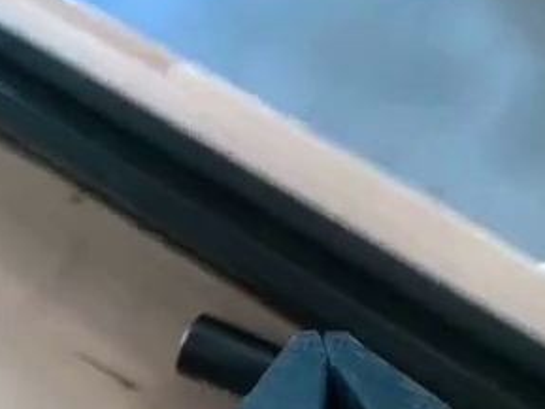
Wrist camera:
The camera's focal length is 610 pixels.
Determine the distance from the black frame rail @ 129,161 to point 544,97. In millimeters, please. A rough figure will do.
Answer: 1212 millimeters
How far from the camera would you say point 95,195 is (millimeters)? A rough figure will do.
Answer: 146 millimeters
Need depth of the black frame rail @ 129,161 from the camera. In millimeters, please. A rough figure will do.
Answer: 134 millimeters
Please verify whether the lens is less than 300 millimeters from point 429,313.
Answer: yes
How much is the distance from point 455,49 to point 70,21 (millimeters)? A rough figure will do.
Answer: 1181 millimeters
